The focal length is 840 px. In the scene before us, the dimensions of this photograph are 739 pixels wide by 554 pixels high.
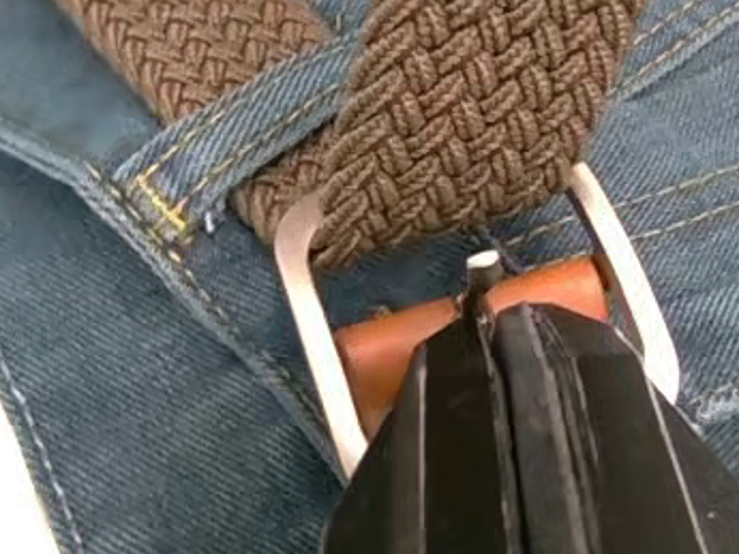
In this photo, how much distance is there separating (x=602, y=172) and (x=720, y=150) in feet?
0.061

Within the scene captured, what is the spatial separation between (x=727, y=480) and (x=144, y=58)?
9.9 centimetres

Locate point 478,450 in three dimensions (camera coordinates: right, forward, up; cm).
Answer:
(0.9, 6.6, -1.4)

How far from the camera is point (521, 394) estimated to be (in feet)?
0.229

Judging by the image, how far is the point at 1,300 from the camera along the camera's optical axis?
0.404ft

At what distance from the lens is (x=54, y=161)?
0.121m

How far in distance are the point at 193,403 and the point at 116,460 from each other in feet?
0.037

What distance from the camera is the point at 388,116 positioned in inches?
3.57

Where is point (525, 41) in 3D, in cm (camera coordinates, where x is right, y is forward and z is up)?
(1.7, 8.9, 2.5)

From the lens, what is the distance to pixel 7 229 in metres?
0.131

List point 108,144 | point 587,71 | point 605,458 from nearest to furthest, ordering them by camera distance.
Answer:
1. point 605,458
2. point 587,71
3. point 108,144

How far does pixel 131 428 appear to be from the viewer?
0.108m

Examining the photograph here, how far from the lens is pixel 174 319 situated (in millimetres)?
116

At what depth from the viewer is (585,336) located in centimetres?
7.7

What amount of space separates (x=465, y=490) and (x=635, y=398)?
0.017 m

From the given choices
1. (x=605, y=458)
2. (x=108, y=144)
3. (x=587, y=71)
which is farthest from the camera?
(x=108, y=144)

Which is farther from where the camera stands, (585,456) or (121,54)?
(121,54)

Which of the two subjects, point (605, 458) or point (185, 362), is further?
point (185, 362)

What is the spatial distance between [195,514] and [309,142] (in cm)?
5.1

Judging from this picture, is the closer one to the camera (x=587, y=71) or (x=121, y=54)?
(x=587, y=71)

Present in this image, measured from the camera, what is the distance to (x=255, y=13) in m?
0.130

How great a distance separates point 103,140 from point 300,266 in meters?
0.045

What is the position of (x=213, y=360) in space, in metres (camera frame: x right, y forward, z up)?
(-0.020, 0.111, -0.011)
